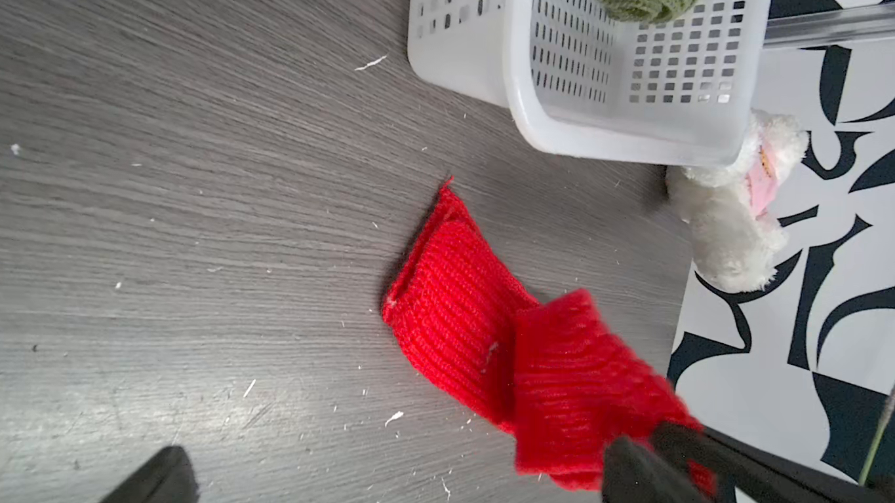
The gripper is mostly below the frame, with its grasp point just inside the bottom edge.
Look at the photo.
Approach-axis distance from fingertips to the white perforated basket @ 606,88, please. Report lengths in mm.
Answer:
353
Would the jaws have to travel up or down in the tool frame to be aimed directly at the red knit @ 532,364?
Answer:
down
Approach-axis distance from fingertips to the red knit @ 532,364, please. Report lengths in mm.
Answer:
139
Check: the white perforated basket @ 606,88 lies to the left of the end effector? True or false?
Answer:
False.
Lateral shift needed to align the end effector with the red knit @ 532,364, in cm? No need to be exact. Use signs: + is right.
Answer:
9
